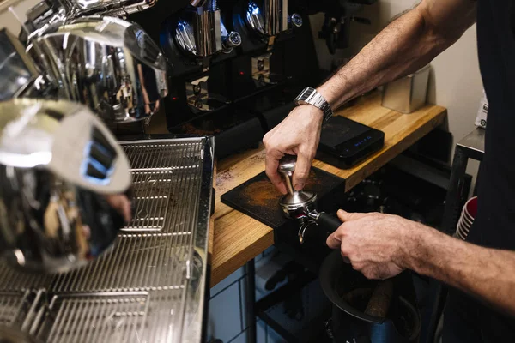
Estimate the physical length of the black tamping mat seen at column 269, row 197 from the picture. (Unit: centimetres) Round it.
It comes to about 21 centimeters.

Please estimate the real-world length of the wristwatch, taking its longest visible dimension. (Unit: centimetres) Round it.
It's about 6 centimeters long.

